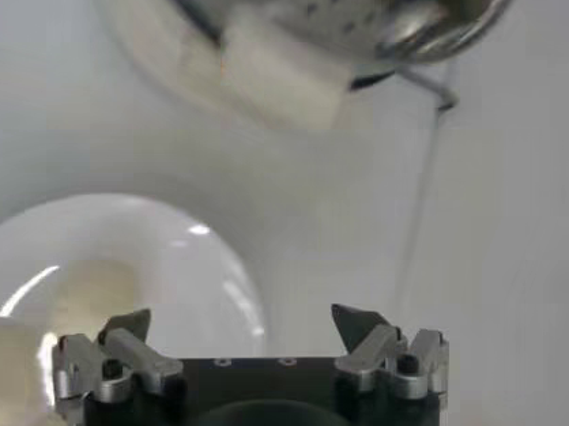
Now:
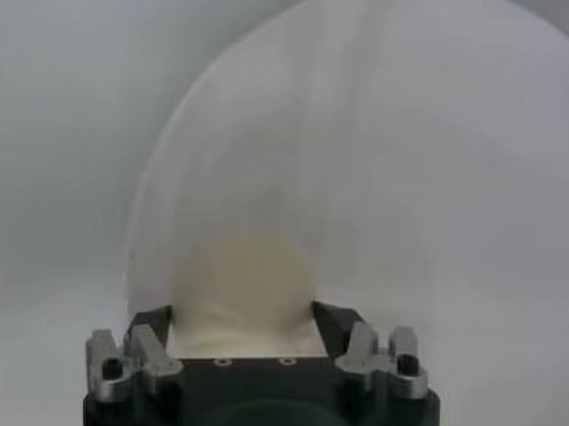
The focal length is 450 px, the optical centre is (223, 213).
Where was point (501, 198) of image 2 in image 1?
[176, 327]
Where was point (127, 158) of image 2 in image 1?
out of view
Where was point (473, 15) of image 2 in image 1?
[172, 222]
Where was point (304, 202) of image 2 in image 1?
[47, 311]
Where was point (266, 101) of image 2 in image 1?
[34, 247]
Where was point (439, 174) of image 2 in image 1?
[139, 308]
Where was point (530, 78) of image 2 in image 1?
[201, 262]
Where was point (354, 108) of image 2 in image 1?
[93, 260]
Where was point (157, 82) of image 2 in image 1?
out of view
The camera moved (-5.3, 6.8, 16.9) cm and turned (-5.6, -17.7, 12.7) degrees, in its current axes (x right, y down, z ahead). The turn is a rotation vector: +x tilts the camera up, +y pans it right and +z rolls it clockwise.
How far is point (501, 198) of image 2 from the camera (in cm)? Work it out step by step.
In image 1: (176, 327)
Lens distortion: small
With the camera's turn undone = (176, 327) rotated by (5.6, 17.7, -12.7) degrees = (337, 275)
Disparity in x = 337 - 501 = -164 px
Pixels from centre = 337 - 223 = 114 px
Depth = (focal length * move right - pixels from centre * move ahead) / disparity = (450 * (-5.3) - 114 * 16.9) / (-164) = (-2385 - 1926.6) / (-164) = -4311.6 / (-164) = 26.3 cm
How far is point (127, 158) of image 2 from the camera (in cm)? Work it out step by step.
In image 1: out of view, so can't triangulate
Depth ~ 23.6 cm
